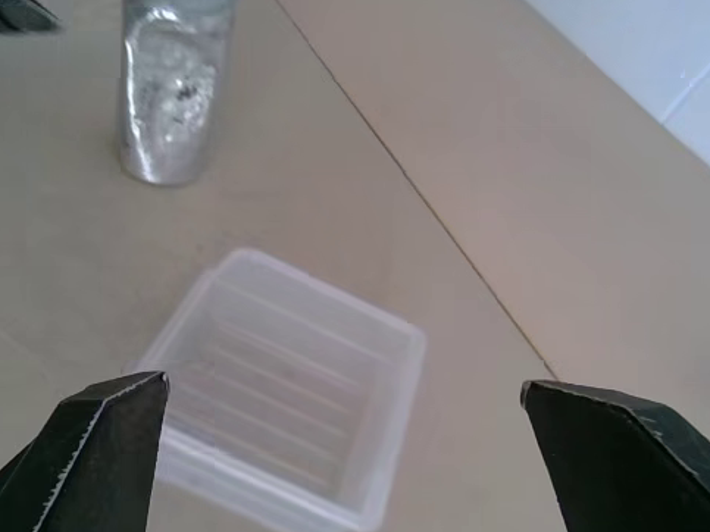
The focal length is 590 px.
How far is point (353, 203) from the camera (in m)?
0.389
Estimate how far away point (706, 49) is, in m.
0.607
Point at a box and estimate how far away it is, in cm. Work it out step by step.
Position in the image: (287, 393)
Edge pixels: (154, 341), (401, 449)
Apparent size = √((401 - 154)² + (449 - 341)²) = 270 px
Physical size ≈ 12.6 cm
Depth = focal length · physical size / apparent size = 590 · 12.6 / 270 = 27.5 cm
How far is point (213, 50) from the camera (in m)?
0.280
